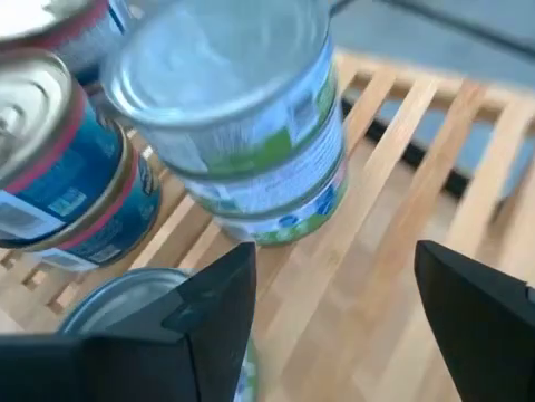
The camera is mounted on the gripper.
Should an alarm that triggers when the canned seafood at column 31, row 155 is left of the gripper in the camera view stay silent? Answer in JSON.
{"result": "no"}
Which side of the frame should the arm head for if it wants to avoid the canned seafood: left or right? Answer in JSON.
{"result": "right"}
